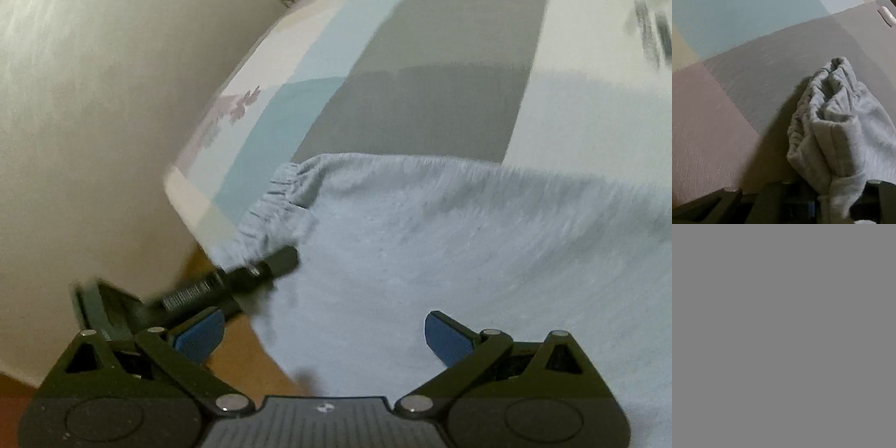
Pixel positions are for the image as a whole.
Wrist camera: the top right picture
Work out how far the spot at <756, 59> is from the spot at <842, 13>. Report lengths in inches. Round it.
Approx. 9 in.
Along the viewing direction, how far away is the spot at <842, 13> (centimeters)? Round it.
Approx. 35 cm.
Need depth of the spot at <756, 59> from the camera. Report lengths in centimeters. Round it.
Approx. 18 cm.
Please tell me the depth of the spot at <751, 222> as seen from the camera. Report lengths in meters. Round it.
Approx. 0.07 m.
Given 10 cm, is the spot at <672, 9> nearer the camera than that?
No.
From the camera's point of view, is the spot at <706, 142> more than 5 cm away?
Yes.
